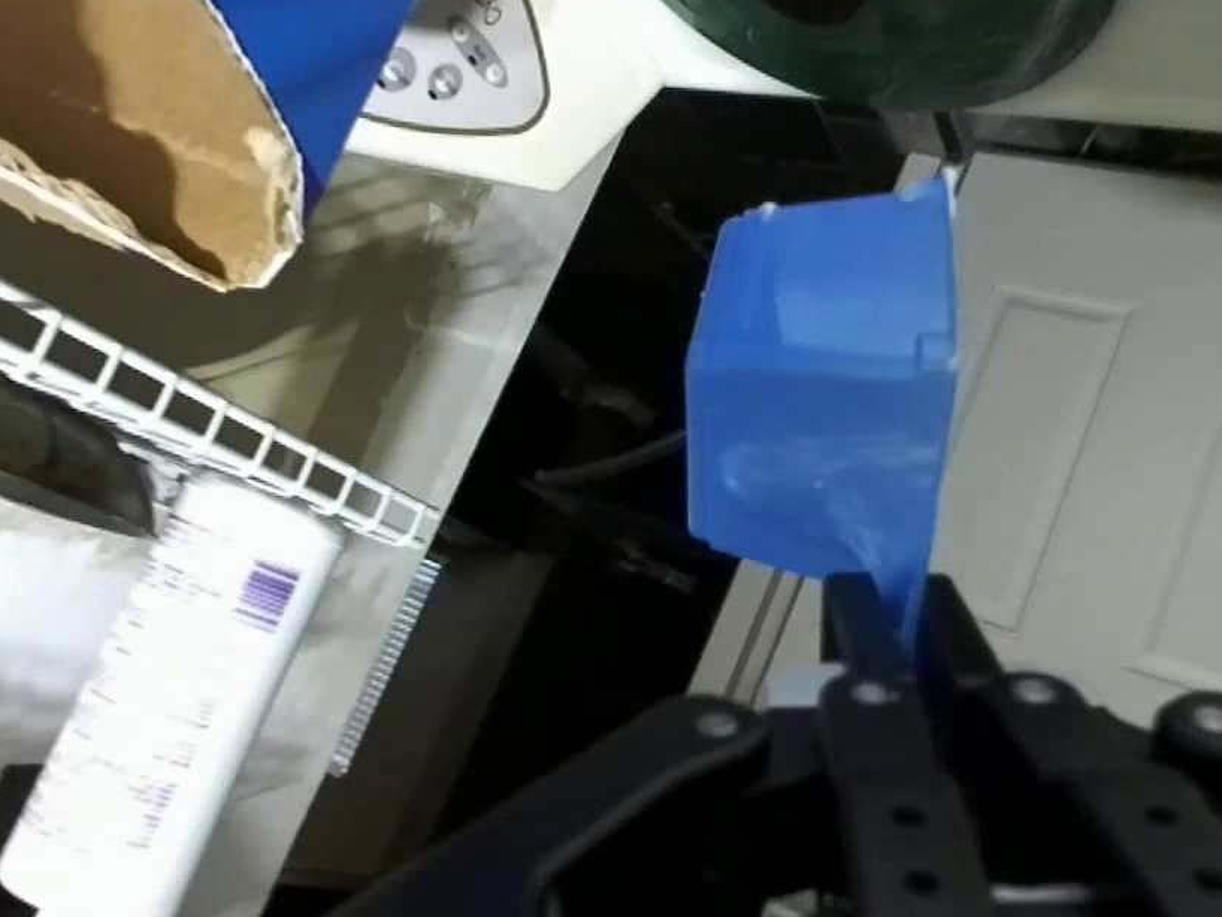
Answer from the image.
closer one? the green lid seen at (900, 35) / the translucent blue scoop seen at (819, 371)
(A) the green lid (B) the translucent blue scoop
(B)
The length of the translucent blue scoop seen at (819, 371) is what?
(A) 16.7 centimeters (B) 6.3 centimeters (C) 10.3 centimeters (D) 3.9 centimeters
(B)
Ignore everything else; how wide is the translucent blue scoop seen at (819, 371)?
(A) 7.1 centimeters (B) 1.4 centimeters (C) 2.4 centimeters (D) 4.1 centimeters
(D)
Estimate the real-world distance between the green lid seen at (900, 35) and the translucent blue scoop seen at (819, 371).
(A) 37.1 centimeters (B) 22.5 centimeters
(A)
